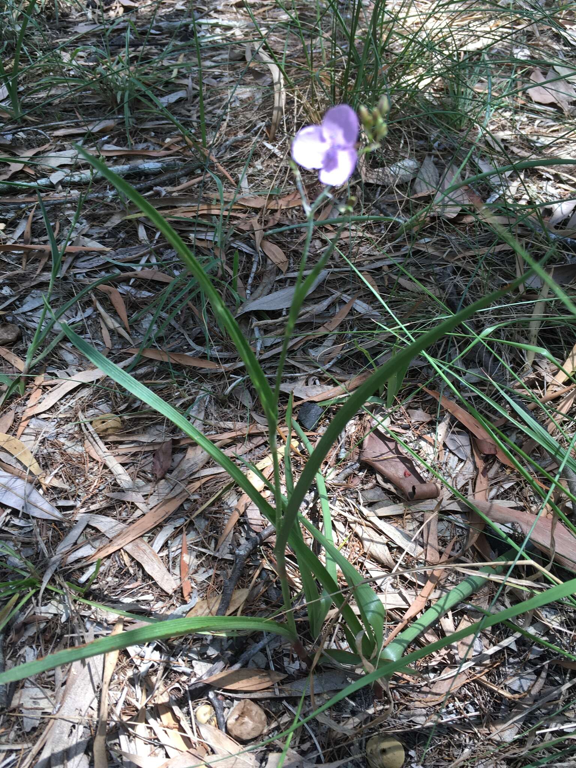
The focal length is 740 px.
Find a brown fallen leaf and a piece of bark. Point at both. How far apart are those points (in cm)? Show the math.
Brown fallen leaf: pixel (144, 522), depth ≈ 46.3 cm
Piece of bark: pixel (395, 467), depth ≈ 49.0 cm
Gap across the image ≈ 16.5 cm
Depth gap = 49.0 - 46.3 = 2.7 cm
Distance = √(gap across the image² + depth gap²) = √(16.5² + 2.7²) = 16.7 cm
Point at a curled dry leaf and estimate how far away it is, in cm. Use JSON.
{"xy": [276, 89], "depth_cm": 65.9}
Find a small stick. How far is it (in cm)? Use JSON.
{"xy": [240, 567], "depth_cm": 44.1}
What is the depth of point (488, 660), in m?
0.423
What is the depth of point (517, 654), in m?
0.425
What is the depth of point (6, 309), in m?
0.555
